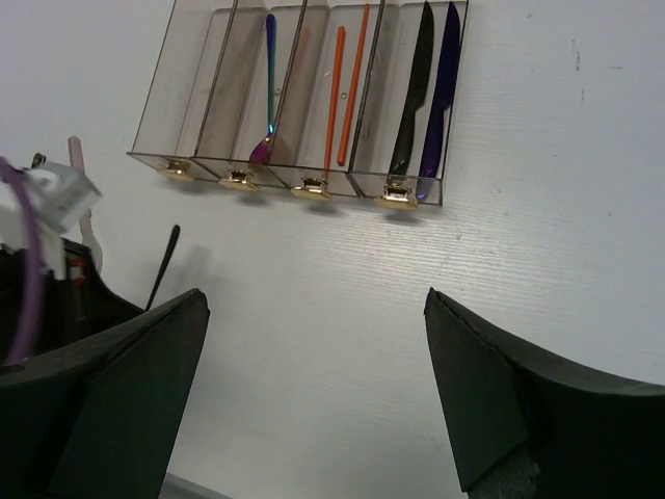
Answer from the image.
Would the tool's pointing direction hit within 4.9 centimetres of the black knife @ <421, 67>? nope
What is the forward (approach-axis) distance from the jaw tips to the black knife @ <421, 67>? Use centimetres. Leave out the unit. 33.3
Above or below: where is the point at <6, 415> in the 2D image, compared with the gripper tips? below
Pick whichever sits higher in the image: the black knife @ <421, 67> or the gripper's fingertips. the black knife @ <421, 67>
